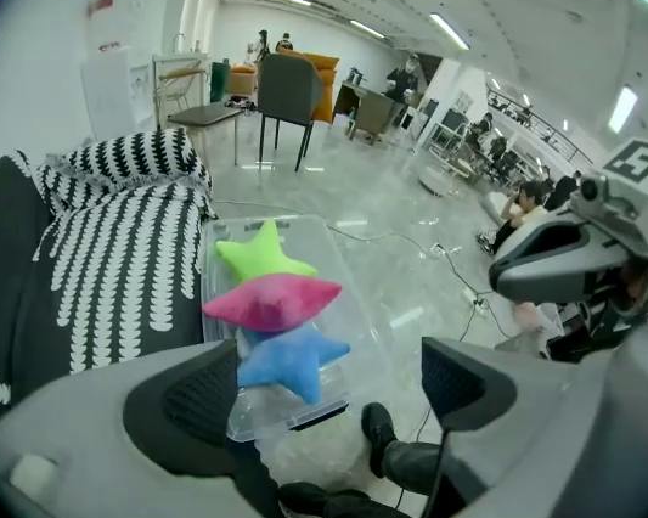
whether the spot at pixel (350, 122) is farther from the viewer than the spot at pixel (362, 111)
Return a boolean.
true
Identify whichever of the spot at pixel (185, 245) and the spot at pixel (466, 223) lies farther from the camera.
the spot at pixel (466, 223)
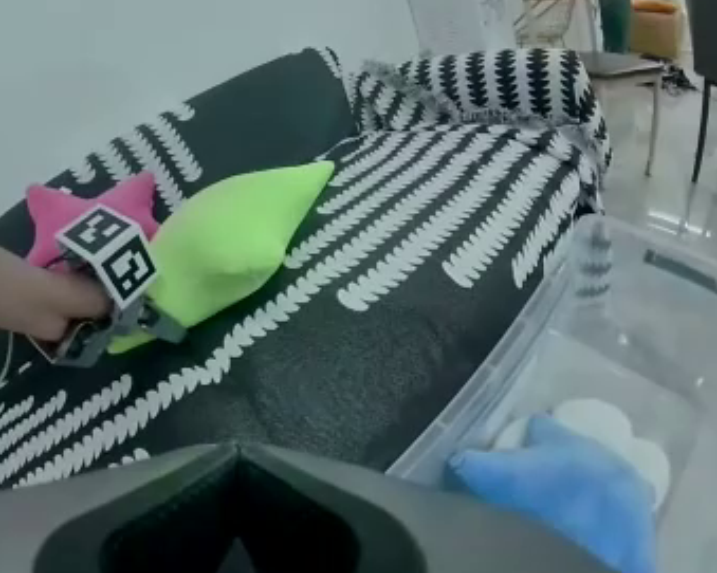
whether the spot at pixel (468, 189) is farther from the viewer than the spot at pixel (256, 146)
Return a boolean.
false
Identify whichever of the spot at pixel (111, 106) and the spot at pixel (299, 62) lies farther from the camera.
the spot at pixel (299, 62)
